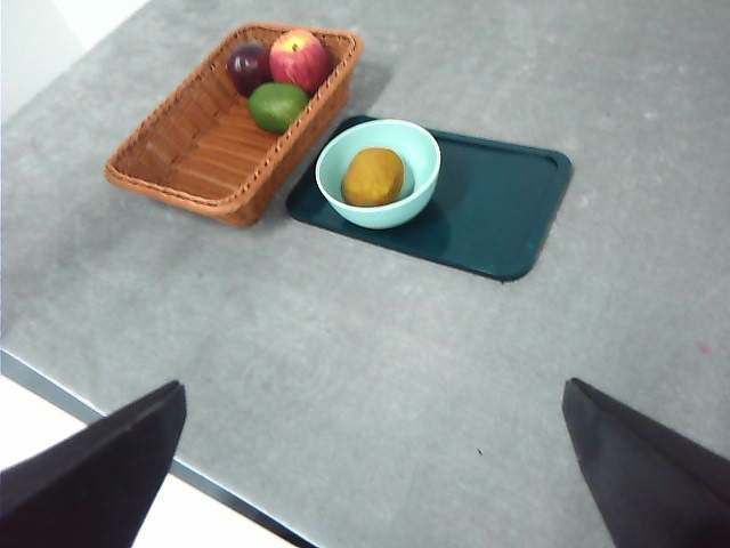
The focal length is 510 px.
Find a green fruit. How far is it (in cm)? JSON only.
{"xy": [276, 105], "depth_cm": 57.3}
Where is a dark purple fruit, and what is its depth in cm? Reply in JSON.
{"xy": [248, 64], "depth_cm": 60.9}
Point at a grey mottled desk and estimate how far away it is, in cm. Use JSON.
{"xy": [376, 344], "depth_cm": 44.7}
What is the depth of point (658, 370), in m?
0.39
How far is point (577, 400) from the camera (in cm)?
11.4
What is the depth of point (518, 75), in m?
0.61
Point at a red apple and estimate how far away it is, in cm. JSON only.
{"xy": [299, 59], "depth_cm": 58.4}
